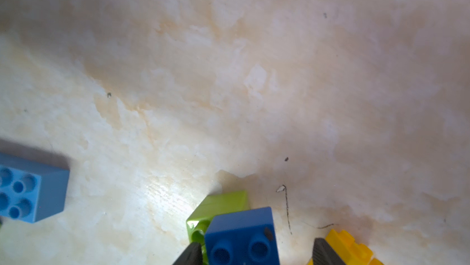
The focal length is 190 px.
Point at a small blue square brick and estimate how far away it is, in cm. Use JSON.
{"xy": [240, 243], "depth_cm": 8.2}
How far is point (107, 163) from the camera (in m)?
0.14
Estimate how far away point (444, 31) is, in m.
0.13
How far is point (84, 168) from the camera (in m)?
0.14
